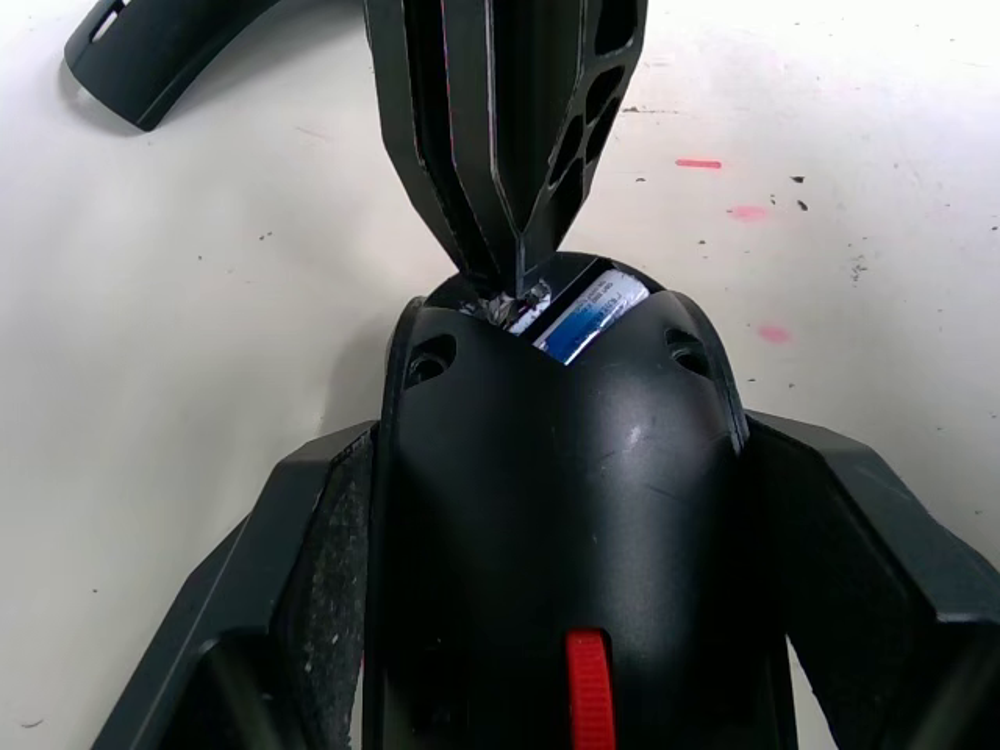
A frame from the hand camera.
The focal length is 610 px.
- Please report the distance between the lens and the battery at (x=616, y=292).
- About 10.6 centimetres from the camera.
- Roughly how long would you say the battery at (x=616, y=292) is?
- It measures roughly 2.0 centimetres.
